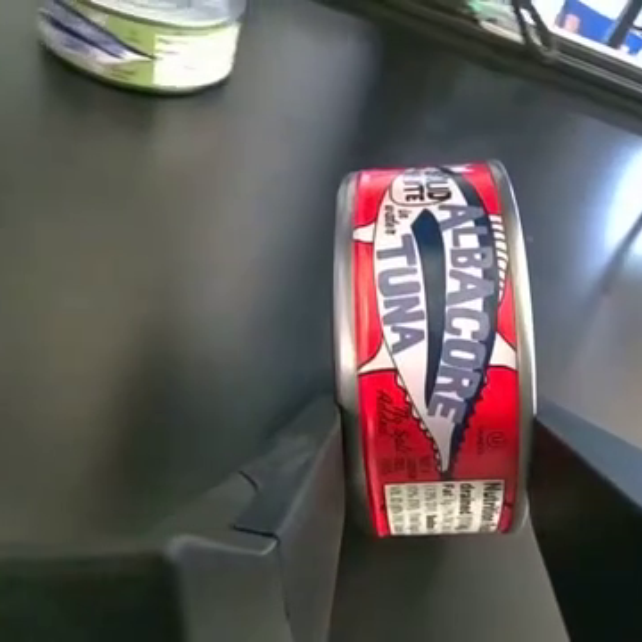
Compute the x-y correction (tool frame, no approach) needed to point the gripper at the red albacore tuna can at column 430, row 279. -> 0.3 cm to the left; 2.8 cm up
